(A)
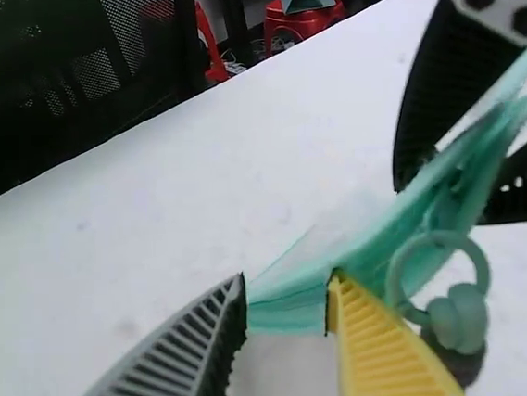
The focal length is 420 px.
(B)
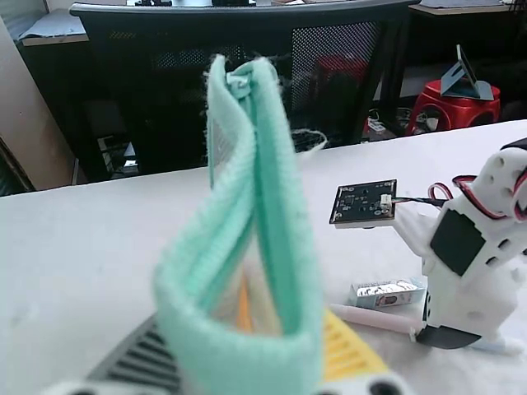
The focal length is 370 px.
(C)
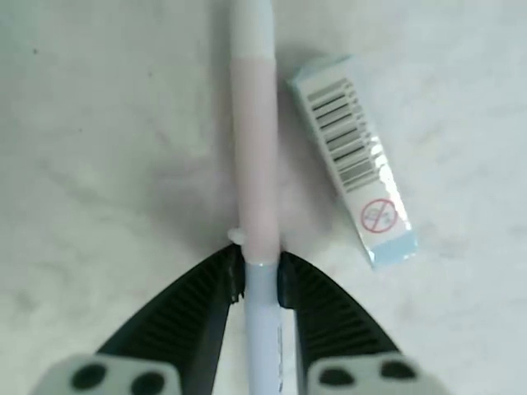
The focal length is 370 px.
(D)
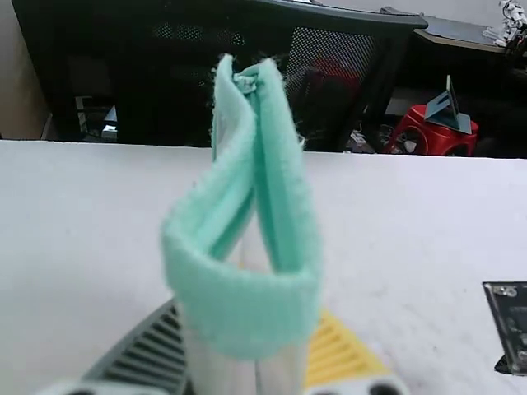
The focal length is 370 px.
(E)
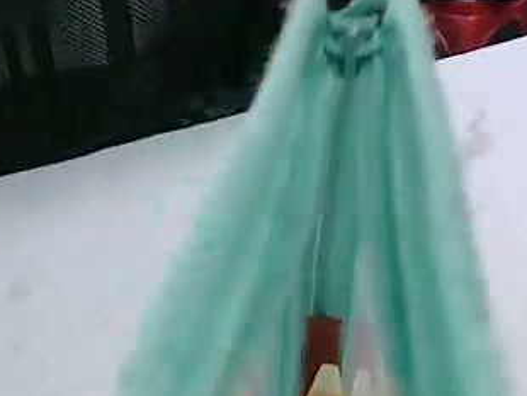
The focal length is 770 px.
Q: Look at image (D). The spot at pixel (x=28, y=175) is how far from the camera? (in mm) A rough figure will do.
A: 403
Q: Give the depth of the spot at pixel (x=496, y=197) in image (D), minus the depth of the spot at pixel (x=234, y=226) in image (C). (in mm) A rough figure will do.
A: 406
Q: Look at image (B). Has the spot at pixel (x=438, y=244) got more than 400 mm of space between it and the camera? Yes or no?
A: no
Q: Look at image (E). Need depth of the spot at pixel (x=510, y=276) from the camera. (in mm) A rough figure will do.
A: 383
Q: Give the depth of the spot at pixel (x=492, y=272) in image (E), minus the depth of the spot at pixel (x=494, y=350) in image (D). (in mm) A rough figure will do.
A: 77
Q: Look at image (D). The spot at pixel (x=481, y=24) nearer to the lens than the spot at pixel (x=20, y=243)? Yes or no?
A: no
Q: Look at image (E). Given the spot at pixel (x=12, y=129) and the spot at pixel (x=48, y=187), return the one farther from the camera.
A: spot at pixel (x=12, y=129)
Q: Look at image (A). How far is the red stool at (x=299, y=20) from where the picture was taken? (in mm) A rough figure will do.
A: 1663
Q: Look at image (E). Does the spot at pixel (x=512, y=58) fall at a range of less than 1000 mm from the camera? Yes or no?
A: yes
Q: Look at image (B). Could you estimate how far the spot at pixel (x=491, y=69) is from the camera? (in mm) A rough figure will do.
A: 1698
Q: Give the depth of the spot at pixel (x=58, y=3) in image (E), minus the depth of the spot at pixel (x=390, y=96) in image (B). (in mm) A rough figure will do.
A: -1549
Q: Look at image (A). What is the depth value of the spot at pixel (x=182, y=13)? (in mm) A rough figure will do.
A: 599
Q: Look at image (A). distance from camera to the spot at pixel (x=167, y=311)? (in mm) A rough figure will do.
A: 299
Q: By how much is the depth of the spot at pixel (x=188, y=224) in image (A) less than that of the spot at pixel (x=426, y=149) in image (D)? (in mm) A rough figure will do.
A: 1328
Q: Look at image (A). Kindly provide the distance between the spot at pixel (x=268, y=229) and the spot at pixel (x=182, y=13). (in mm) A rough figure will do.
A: 402
